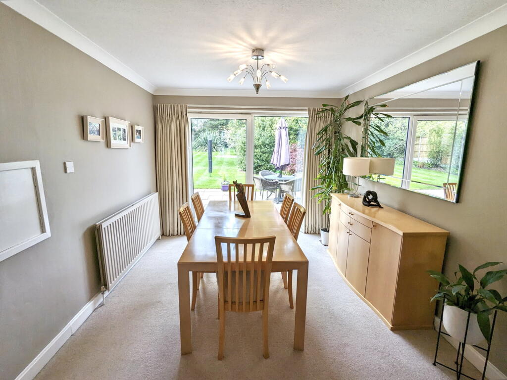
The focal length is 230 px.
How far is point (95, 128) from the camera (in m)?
2.206
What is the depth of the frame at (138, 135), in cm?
314.0
